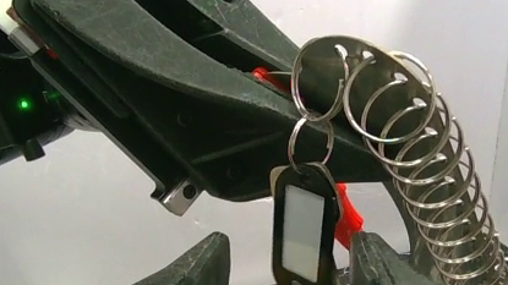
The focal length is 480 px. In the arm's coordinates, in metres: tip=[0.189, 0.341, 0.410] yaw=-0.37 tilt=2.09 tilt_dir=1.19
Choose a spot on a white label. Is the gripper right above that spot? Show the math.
White label: at (304, 230)
Where the gripper would land: (289, 239)
Error right in the picture ~ 0.004 m
Error up in the picture ~ 0.000 m
Picture right, in the arm's axes = (cos(yaw), sin(yaw)) = (cos(-0.37), sin(-0.37)) = (0.932, -0.362)
Picture up, in the arm's axes = (-sin(yaw), cos(yaw)) = (0.362, 0.932)
Move = error right * picture right + error up * picture up = 0.004 * (0.932, -0.362) + 0.000 * (0.362, 0.932) = (0.004, -0.001) m
Goal = tip + move = (0.189, 0.341) + (0.004, -0.001) = (0.193, 0.340) m
Length of the move = sqrt(0.004**2 + (-0.001)**2) = 0.004 m
Lined up (within 0.02 m)? 0.004 < 0.02, so yes
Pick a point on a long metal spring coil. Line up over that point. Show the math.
Long metal spring coil: at (437, 193)
Where the gripper would land: (289, 239)
Error right in the picture ~ 0.042 m
Error up in the picture ~ -0.009 m, ignoring height (the point only appears above the landing spot because of the viewpoint)
Picture right, in the arm's axes = (cos(yaw), sin(yaw)) = (cos(-0.37), sin(-0.37)) = (0.932, -0.362)
Picture up, in the arm's axes = (-sin(yaw), cos(yaw)) = (0.362, 0.932)
Move = error right * picture right + error up * picture up = 0.042 * (0.932, -0.362) + (-0.009) * (0.362, 0.932) = (0.036, -0.024) m
Goal = tip + move = (0.189, 0.341) + (0.036, -0.024) = (0.225, 0.317) m
Length of the move = sqrt(0.036**2 + (-0.024)**2) = 0.043 m
Lined up already (within 0.02 m)? 0.043 >= 0.02, so no
